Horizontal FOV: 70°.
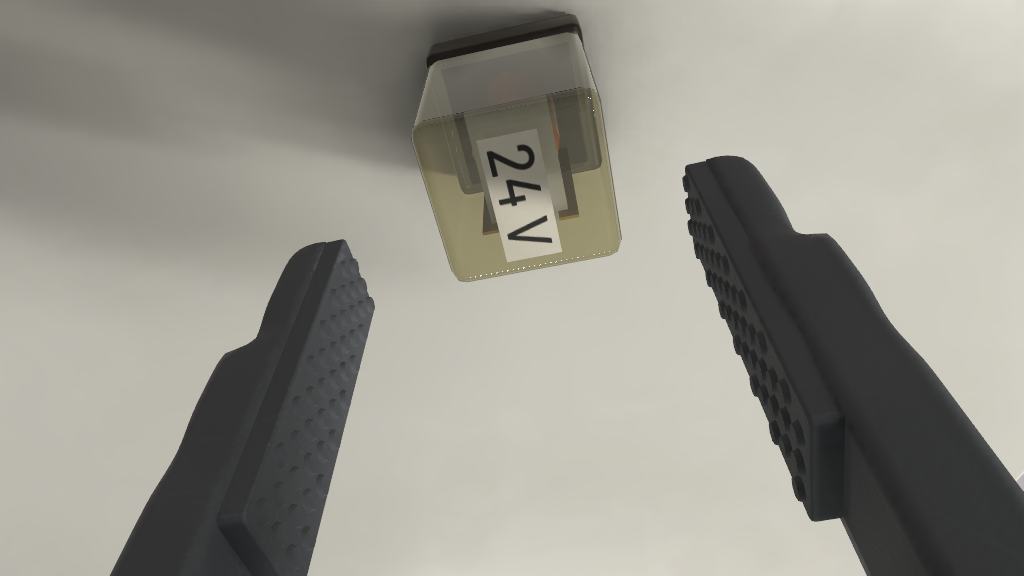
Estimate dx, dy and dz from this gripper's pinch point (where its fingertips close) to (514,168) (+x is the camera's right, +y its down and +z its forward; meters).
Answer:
(-0.001, -0.009, -0.001)

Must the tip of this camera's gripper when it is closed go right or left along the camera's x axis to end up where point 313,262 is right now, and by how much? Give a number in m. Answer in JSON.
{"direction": "left", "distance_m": 0.034}

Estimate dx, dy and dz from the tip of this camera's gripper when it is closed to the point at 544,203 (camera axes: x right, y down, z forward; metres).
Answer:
(0.005, -0.004, 0.003)

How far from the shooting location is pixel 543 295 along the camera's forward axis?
0.706 ft

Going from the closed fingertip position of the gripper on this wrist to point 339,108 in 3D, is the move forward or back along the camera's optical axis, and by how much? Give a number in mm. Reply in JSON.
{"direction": "forward", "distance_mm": 49}

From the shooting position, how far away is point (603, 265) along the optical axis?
0.210 meters

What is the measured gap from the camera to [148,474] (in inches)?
10.06

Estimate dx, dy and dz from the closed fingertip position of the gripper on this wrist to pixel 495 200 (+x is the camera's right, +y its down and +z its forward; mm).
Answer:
(-4, -4, 3)

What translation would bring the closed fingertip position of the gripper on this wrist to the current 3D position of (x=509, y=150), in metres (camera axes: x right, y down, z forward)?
(-0.002, -0.012, -0.002)

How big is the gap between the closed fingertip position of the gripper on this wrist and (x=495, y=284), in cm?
8.0

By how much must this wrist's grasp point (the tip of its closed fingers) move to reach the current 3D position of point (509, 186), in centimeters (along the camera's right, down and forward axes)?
(-0.2, -0.6, 0.1)

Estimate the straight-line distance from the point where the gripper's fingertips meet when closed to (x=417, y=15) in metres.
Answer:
0.067

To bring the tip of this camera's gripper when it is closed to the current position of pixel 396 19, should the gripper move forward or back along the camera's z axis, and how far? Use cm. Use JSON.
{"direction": "forward", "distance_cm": 3.7}

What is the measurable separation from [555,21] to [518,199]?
53 millimetres

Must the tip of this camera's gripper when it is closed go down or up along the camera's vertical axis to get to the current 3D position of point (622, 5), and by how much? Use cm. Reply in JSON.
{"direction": "up", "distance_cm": 5.3}

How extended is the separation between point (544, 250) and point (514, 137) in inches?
0.95

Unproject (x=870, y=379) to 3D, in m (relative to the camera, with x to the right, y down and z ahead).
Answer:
(0.035, 0.009, 0.072)

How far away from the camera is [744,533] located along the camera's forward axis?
27.6 cm

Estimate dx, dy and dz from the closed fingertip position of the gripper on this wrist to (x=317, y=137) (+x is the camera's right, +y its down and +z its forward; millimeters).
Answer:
(-51, -26, 53)
